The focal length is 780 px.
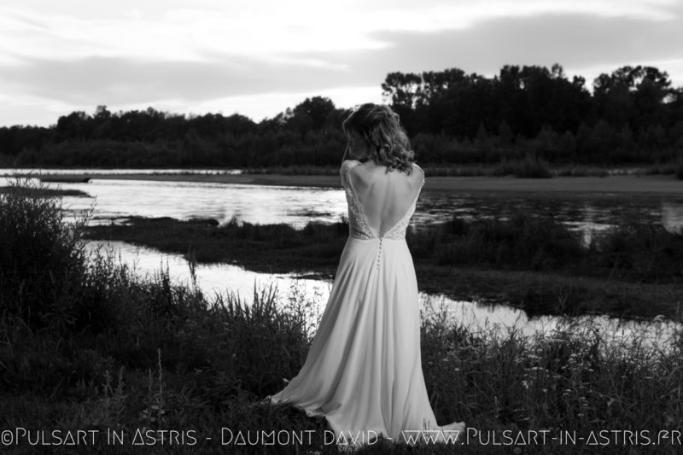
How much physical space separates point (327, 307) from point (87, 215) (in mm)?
4450

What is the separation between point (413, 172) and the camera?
5.07 m

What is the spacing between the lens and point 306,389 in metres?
5.48

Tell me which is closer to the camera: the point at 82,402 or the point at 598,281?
the point at 82,402

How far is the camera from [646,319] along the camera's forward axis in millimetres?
11070

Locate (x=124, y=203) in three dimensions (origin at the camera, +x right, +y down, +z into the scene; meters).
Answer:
(-10.88, -1.20, 39.28)

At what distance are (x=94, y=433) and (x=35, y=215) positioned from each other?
403 cm

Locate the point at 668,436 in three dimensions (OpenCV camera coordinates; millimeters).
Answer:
(2236, 1432, 5371)

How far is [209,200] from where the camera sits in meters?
42.1

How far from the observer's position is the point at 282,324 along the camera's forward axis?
7.77m

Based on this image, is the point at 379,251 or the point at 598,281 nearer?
the point at 379,251

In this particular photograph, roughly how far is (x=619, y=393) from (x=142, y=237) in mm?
17534

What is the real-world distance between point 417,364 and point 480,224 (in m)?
15.2

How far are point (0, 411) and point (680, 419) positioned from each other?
488 cm

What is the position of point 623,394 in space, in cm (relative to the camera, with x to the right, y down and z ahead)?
(228, 135, 634)

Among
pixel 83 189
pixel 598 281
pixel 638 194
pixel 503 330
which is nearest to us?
pixel 503 330

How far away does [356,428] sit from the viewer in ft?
16.7

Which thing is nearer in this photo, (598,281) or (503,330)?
(503,330)

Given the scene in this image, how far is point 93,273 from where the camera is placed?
8.83 m

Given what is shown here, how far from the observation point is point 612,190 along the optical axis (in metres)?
40.3

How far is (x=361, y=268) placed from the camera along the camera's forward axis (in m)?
5.15

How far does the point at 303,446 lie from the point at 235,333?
2.67m

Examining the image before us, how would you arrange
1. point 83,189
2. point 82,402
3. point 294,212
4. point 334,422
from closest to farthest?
point 334,422
point 82,402
point 294,212
point 83,189
